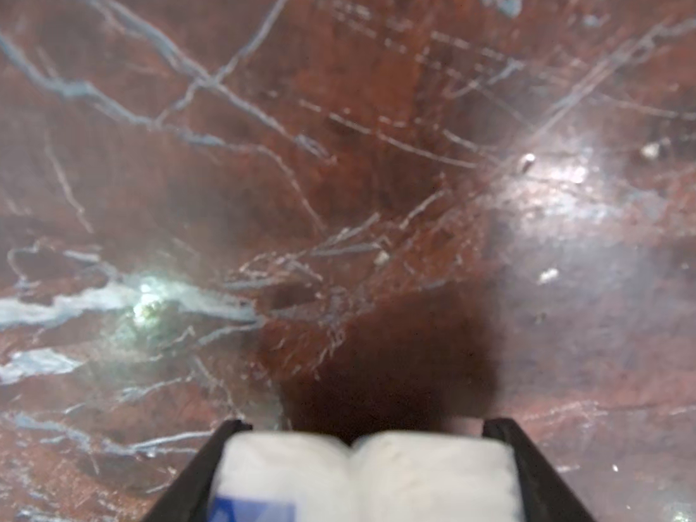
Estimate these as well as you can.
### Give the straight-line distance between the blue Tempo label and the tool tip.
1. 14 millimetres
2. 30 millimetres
2

